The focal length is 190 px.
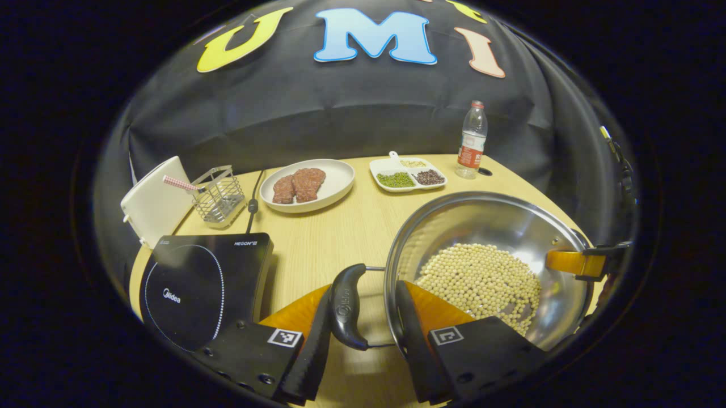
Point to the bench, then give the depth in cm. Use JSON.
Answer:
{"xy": [340, 238], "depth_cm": 26.1}

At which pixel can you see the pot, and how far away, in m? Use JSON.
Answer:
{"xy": [488, 226], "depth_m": 0.205}

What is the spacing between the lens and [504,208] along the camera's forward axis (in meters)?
0.189

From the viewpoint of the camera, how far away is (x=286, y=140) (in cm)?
45.0

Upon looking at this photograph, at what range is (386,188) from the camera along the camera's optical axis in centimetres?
33.8

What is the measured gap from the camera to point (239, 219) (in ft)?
1.012

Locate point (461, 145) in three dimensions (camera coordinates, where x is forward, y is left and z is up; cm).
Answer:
(37.9, -24.5, 17.4)

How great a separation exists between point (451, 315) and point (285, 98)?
54.9 centimetres

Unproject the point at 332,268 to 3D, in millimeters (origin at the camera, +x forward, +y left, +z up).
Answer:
(216, 39, -90)

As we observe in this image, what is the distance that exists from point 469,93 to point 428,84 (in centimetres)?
16.0

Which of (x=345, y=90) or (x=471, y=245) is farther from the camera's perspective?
(x=345, y=90)

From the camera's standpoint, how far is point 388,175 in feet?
1.272

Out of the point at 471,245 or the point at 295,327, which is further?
the point at 471,245

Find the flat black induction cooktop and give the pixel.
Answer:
(198, 286)

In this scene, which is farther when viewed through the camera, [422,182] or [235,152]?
[235,152]

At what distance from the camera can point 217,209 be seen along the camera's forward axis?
25.8cm

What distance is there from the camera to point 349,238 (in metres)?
0.260

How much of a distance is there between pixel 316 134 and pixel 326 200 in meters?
0.274

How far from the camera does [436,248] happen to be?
203mm

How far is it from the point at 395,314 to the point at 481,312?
0.383 ft
